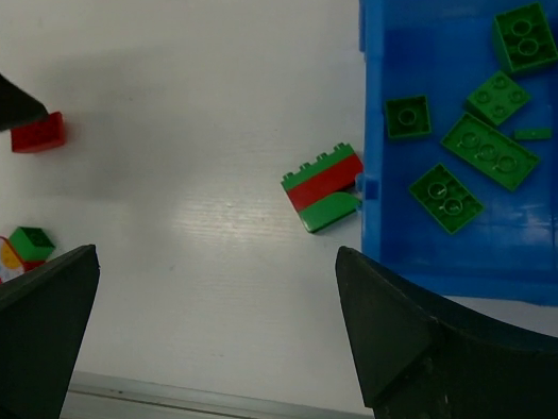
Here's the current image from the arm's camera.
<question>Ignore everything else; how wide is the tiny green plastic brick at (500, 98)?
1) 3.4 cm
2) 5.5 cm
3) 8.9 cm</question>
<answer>1)</answer>
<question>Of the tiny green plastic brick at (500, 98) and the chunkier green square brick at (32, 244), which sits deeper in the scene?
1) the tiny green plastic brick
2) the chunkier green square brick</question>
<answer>2)</answer>
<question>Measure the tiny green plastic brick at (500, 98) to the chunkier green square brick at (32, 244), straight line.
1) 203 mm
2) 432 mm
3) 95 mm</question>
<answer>2)</answer>
